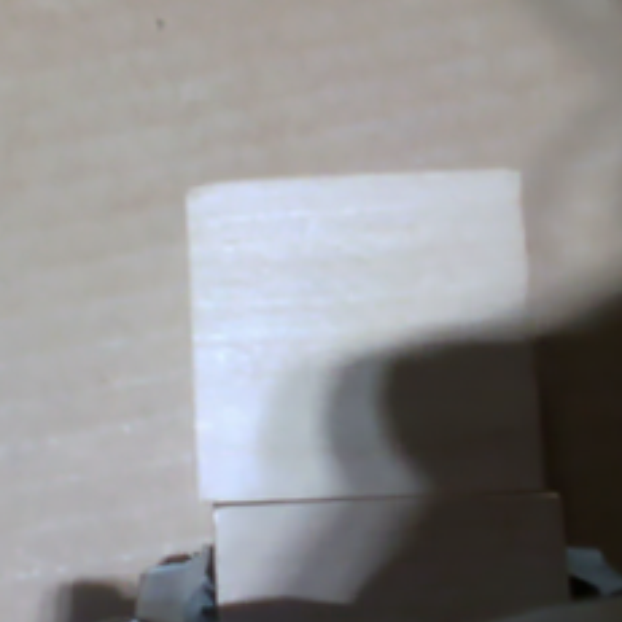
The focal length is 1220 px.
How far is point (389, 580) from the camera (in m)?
0.174
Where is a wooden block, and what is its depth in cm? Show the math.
Position in the image: (348, 265)
Edges: (357, 176), (370, 493)
Span in pixels = sqrt((370 - 357)**2 + (493 - 176)**2) = 317 px
Physical span ~ 4.7 cm
Depth = focal length * physical span / span in pixels = 1220 * 4.7 / 317 = 18.1 cm
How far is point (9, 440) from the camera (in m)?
0.230
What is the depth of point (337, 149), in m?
0.233
